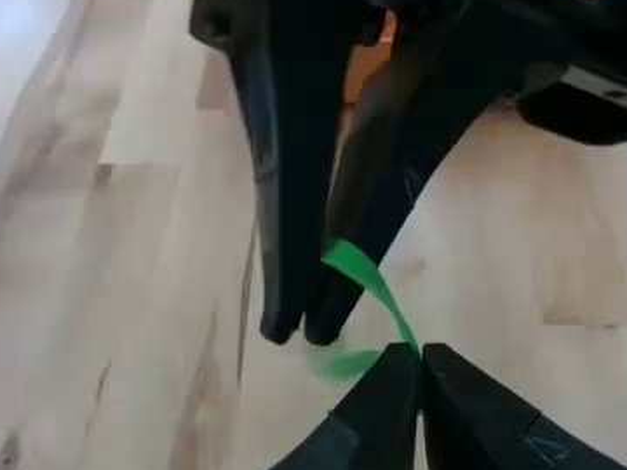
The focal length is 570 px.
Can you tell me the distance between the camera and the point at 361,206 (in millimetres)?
117

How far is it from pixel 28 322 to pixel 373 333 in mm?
149

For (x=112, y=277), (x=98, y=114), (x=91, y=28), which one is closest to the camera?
(x=112, y=277)

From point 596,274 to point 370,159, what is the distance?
18.5cm

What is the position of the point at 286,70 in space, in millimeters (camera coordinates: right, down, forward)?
(-5, -30, 107)

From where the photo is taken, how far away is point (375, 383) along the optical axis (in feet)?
0.274

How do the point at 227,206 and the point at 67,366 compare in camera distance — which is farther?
the point at 227,206

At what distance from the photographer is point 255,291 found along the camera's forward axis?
258mm

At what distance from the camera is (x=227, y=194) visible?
0.295 m

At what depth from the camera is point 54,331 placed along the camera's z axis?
0.250 m

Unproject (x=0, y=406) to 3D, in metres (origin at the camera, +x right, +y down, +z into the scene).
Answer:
(-0.123, 0.068, 0.230)

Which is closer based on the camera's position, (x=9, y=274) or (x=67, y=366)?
(x=67, y=366)

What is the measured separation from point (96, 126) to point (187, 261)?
0.112 meters

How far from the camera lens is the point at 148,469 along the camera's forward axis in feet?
0.694

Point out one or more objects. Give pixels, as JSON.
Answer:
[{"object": "green rubber band", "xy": [357, 263]}]

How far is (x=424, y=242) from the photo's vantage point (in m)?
0.271

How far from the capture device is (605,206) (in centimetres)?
28.1

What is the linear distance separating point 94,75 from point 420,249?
226mm
